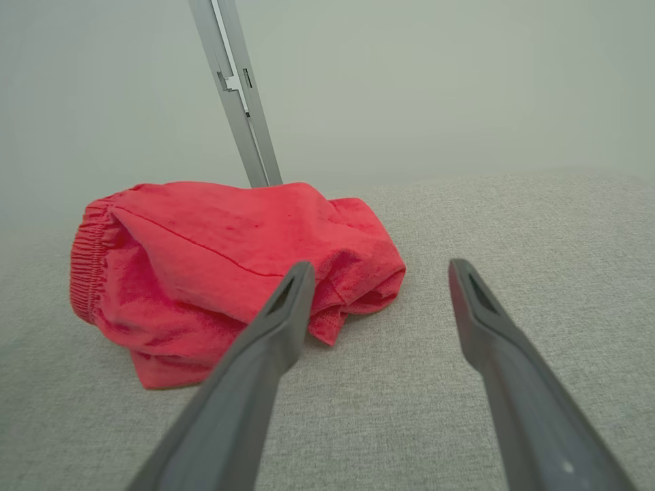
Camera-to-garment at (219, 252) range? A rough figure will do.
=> 0.21 metres.
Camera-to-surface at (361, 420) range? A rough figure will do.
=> 0.18 metres.
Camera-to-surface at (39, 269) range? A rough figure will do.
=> 0.39 metres.
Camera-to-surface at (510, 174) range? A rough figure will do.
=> 0.42 metres.
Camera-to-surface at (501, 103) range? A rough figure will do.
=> 0.66 metres.
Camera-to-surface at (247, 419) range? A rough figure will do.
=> 0.06 metres.
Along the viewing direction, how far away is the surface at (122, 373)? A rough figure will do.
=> 0.24 metres.
